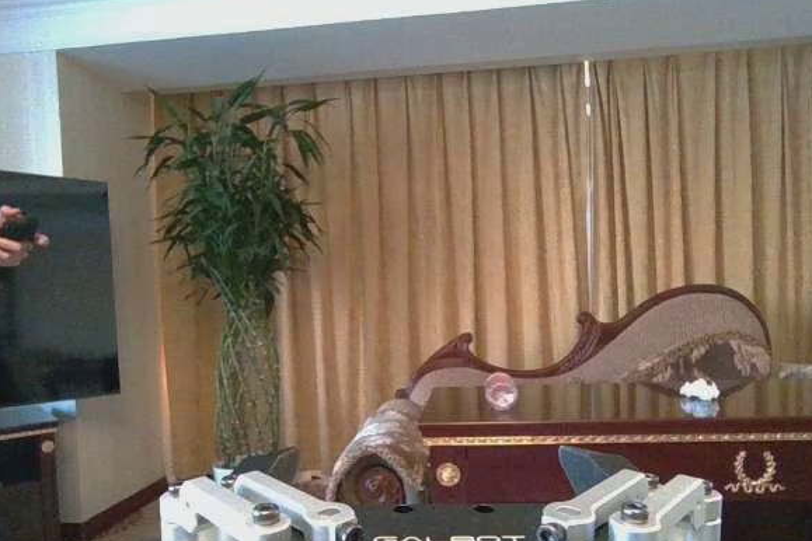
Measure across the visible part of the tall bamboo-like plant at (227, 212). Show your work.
Actual size ≈ 153.1 cm
Opposite edges: (216, 437), (234, 90)
Size in pixels = √((234 - 216)² + (437 - 90)²) = 347 px
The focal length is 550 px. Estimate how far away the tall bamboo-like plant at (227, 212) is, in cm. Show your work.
Distance from the camera = focal length · actual size / size in pixels = 550 · 153.1 / 347 = 242.7 cm
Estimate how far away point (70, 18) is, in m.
2.470
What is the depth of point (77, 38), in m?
2.477
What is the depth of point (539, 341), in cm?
310.0
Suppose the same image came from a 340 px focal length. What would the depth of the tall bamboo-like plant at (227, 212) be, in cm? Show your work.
Distance from the camera = focal length · actual size / size in pixels = 340 · 153.1 / 347 = 150.0 cm
